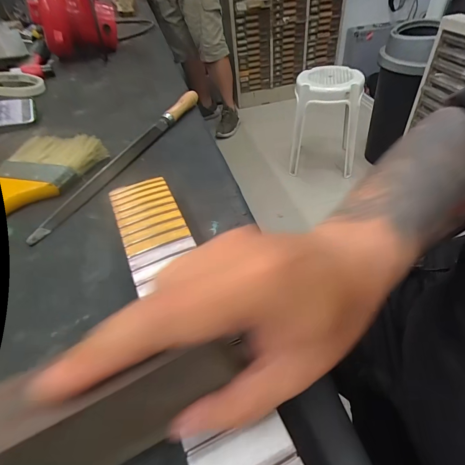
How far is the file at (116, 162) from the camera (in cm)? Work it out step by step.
Edge pixels: (28, 245), (196, 94)
Real span: about 30.1 cm
Span in pixels = sqrt((196 - 28)^2 + (245 - 94)^2) = 226 px
Focal length: about 290 px
Depth = focal length * real span / span in pixels = 290 * 30.1 / 226 = 38.6 cm
